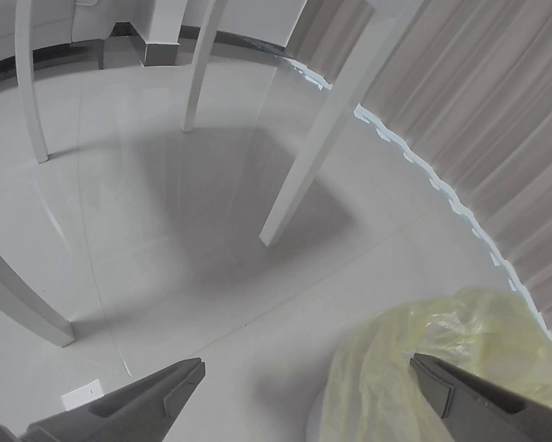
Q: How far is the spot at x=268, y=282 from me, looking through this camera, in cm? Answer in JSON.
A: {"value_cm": 34.4}
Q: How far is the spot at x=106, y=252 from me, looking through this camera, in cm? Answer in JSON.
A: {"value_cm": 28.4}
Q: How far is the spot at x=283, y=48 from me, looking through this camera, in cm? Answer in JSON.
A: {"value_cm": 173.5}
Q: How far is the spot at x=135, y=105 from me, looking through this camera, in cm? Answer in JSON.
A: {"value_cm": 54.8}
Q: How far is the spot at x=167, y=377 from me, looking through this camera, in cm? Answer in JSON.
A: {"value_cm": 6.8}
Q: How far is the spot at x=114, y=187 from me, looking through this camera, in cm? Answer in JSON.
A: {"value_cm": 36.0}
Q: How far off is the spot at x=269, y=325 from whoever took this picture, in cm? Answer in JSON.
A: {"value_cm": 29.8}
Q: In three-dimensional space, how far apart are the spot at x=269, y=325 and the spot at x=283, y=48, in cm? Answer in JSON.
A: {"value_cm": 219.5}
